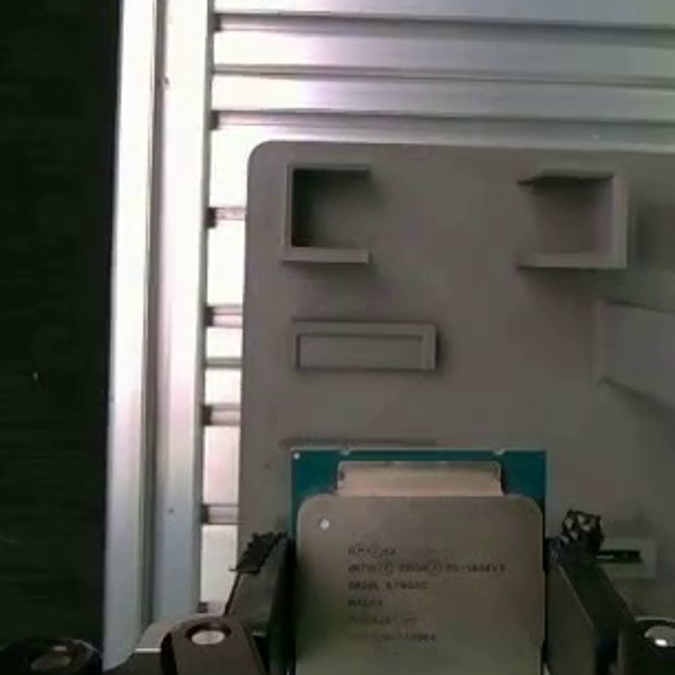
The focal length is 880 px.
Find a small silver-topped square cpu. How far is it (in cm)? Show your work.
Pixel: (418, 583)
Opposite edges: (298, 595), (543, 595)
Size in pixels = 543 − 298 = 245 px
Real size ≈ 4.2 cm
Depth = focal length × real size / size in pixels = 880 × 4.2 / 245 = 15.1 cm
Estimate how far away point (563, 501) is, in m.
0.352
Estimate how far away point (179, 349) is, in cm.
35.4
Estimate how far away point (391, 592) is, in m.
0.150
